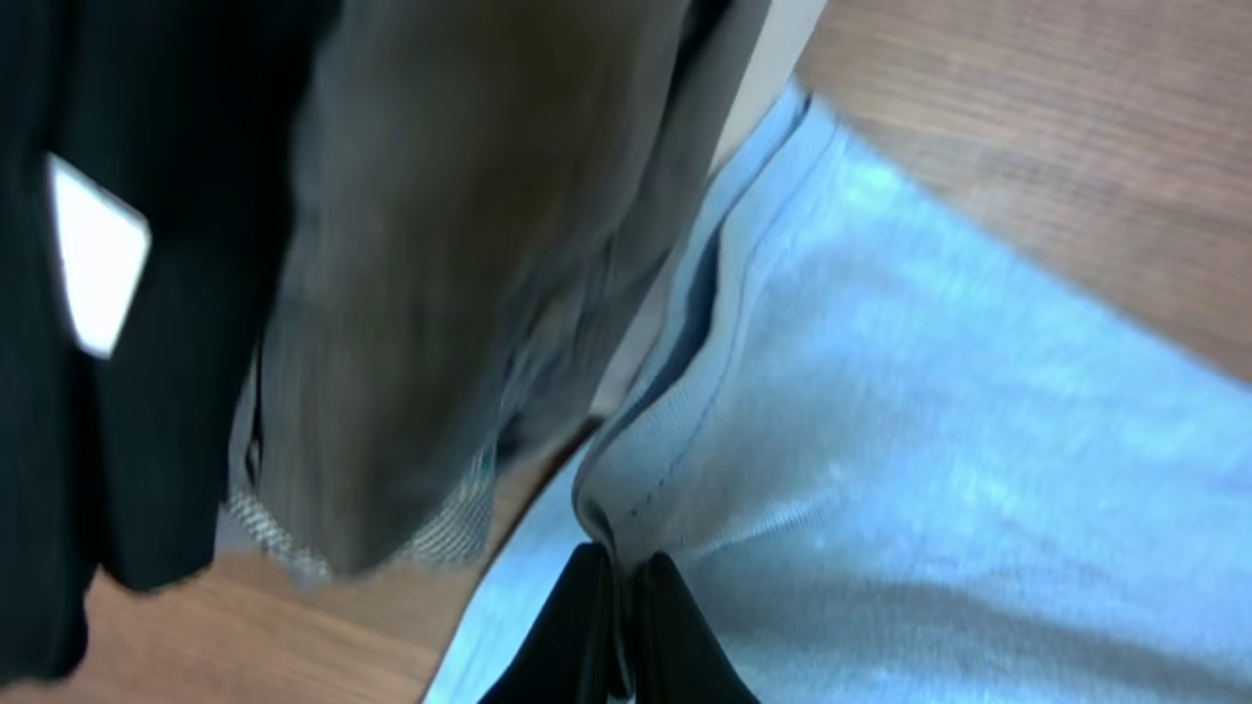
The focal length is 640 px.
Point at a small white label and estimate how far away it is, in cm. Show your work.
Position in the image: (102, 227)
Edges: (61, 259), (149, 247)
Size in pixels = sqrt((149 - 61)^2 + (259 - 247)^2) = 89 px
Physical size ≈ 1.1 cm
Depth = focal length * physical size / size in pixels = 640 * 1.1 / 89 = 7.9 cm
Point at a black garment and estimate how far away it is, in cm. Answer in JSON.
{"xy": [153, 85], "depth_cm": 6.9}
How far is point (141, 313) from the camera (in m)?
0.085
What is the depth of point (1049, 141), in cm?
16.8
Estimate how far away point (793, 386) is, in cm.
18.0
